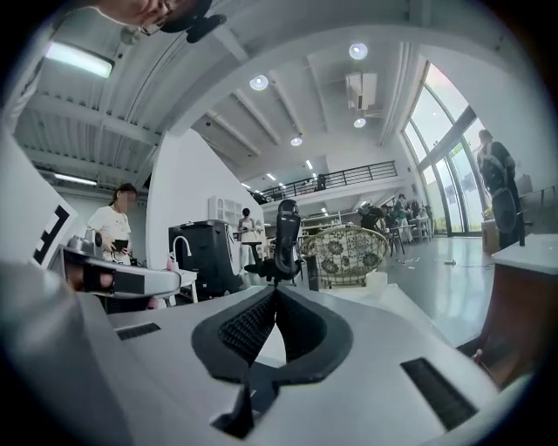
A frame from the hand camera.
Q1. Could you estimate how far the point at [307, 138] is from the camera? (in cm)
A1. Looks like 568.3 cm.

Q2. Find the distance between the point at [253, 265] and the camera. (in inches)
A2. Close to 56.4 in.

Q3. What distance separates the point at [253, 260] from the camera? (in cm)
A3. Estimated at 307.1 cm.

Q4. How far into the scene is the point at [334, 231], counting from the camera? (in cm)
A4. It's 58.8 cm away.

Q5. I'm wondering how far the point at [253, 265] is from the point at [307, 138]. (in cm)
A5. It comes to 638.4 cm.

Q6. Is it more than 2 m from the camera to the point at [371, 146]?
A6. Yes

